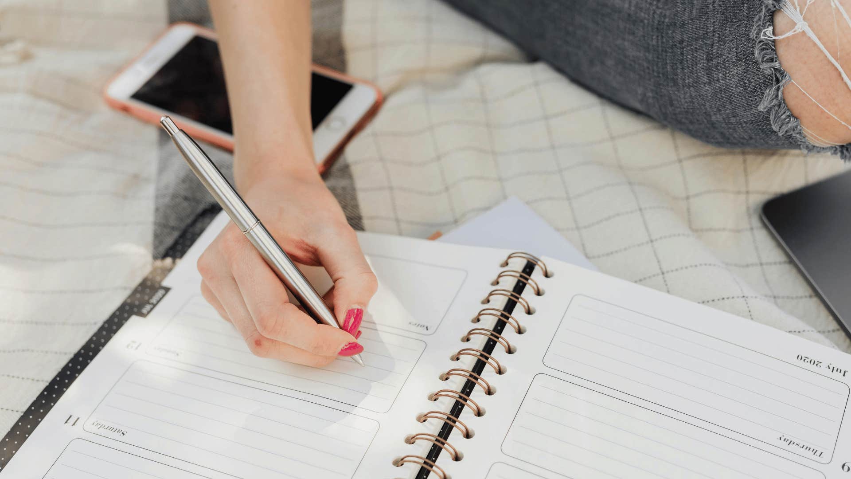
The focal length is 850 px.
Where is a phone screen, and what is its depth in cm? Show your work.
Pixel: (208, 90)
Opposite edges: (146, 82), (345, 96)
Apparent size = sqrt((345 - 146)^2 + (96 - 82)^2) = 199 px
Actual size: about 11.7 cm
Depth = focal length * actual size / apparent size = 850 * 11.7 / 199 = 50.0 cm
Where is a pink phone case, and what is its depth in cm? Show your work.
Pixel: (221, 140)
Opposite edges: (104, 88), (372, 117)
Apparent size = sqrt((372 - 104)^2 + (117 - 88)^2) = 270 px
Actual size: about 15.4 cm
Depth = focal length * actual size / apparent size = 850 * 15.4 / 270 = 48.5 cm
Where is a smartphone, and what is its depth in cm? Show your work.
Pixel: (205, 96)
Opposite edges: (118, 73), (371, 117)
Apparent size = sqrt((371 - 118)^2 + (117 - 73)^2) = 257 px
Actual size: about 14.9 cm
Depth = focal length * actual size / apparent size = 850 * 14.9 / 257 = 49.3 cm
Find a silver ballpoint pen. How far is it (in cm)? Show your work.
Pixel: (250, 227)
Opposite edges: (162, 118), (362, 365)
Apparent size = sqrt((362 - 162)^2 + (365 - 118)^2) = 318 px
Actual size: about 12.4 cm
Depth = focal length * actual size / apparent size = 850 * 12.4 / 318 = 33.1 cm
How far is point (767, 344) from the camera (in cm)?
33.8
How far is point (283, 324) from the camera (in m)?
0.33
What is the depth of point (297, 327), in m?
0.33
